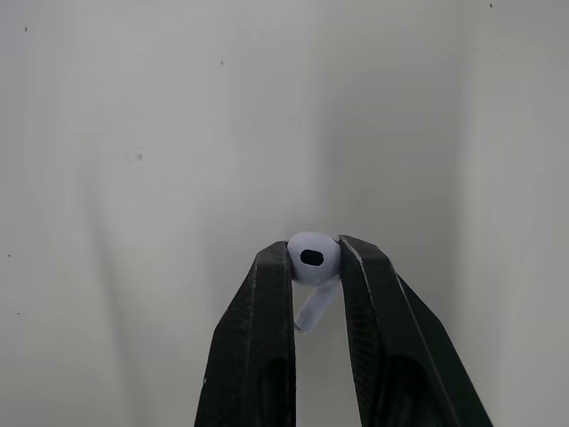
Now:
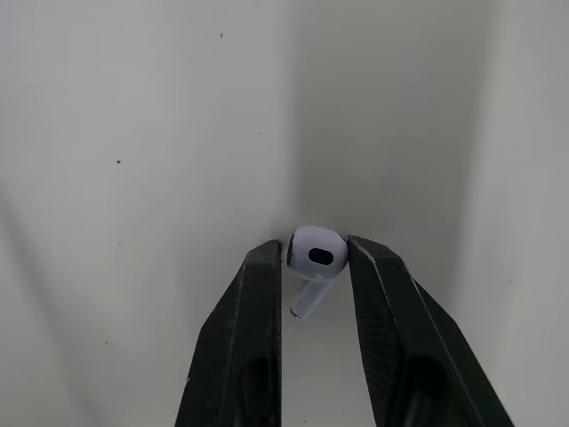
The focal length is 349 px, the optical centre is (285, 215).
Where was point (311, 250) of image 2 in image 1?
moved
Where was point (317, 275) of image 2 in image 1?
moved
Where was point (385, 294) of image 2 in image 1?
on the gripper
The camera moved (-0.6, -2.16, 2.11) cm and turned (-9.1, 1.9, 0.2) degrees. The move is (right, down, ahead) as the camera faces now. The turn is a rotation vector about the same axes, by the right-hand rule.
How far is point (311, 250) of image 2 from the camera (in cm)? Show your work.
Match in image 1: it moved, so can't triangulate
Depth by eye ≈ 9.1 cm
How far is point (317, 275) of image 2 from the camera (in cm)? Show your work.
Match in image 1: it moved, so can't triangulate
Depth by eye ≈ 9.3 cm
